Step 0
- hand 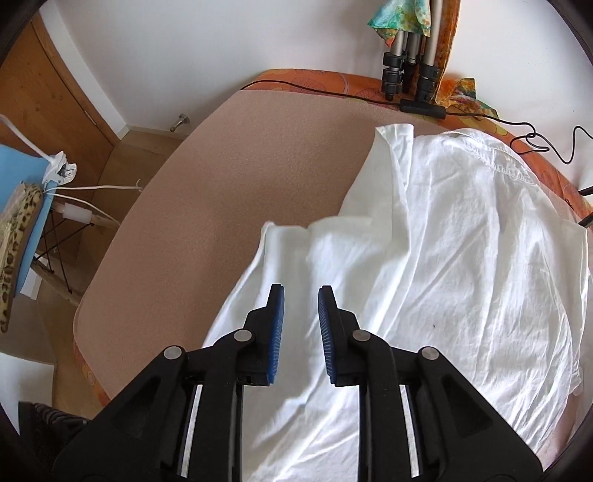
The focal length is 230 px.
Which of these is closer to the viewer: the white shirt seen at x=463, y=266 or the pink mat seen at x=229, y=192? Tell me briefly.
Should be the white shirt.
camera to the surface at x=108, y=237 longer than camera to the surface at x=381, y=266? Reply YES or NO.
YES
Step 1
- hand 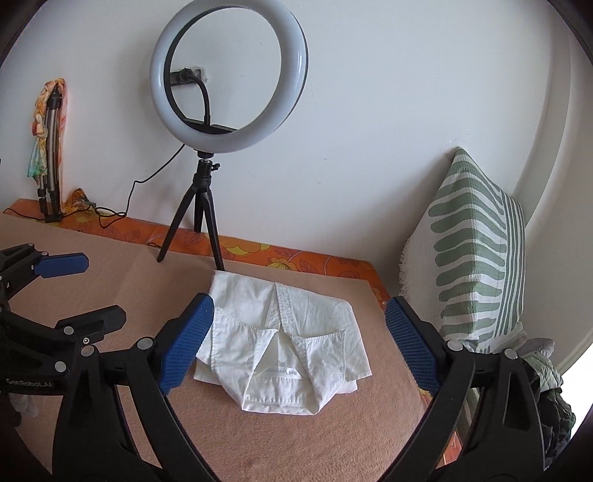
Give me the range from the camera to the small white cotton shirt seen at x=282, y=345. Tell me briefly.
Roughly 31.2 centimeters from the viewpoint.
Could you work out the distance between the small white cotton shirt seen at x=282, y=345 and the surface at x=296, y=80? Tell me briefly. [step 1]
They're about 35.4 centimeters apart.
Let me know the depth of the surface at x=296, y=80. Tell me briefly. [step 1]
Its depth is about 22.2 centimeters.
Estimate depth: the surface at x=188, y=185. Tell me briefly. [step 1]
Somewhere near 40.8 centimeters.
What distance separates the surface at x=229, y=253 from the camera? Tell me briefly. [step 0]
Estimated at 20.5 centimeters.
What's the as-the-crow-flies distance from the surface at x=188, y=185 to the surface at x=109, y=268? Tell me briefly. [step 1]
approx 23.1 centimeters
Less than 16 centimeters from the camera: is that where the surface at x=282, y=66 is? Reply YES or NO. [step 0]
NO
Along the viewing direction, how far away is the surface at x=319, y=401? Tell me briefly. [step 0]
Estimated at 13.3 centimeters.
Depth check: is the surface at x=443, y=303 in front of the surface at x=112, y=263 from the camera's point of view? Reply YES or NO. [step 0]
YES
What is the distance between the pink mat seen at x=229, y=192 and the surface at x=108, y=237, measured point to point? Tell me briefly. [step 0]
I get 83.2 centimeters.
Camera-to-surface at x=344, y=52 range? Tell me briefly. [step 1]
Close to 31.9 centimeters.
